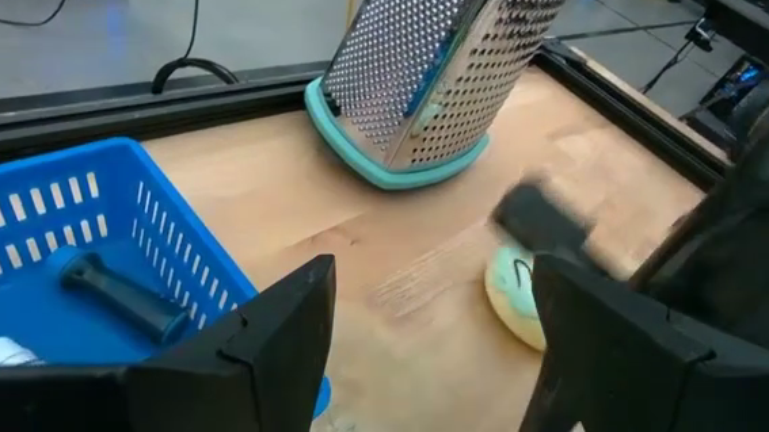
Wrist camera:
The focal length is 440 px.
sideways alignment to the blue basket at (77, 256) = 0.154 m left
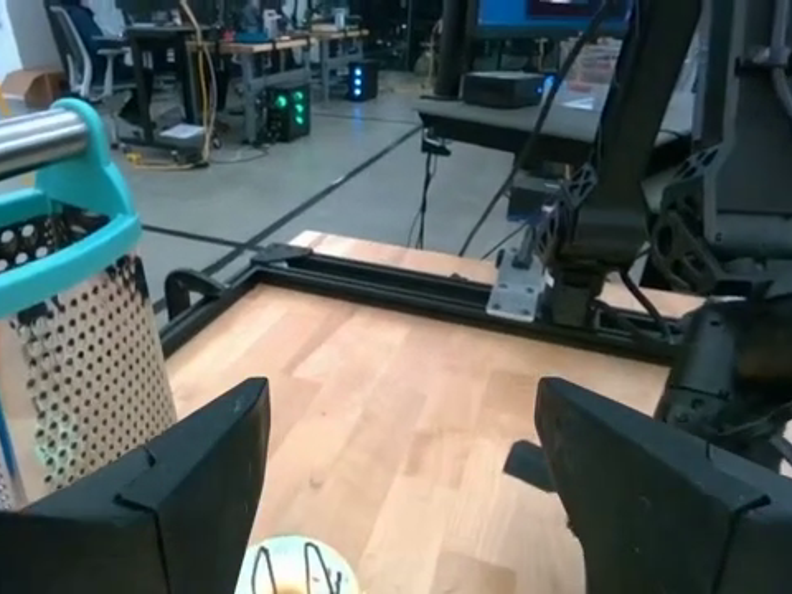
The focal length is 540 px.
sideways alignment to the grater at (2, 314) = 0.158 m left
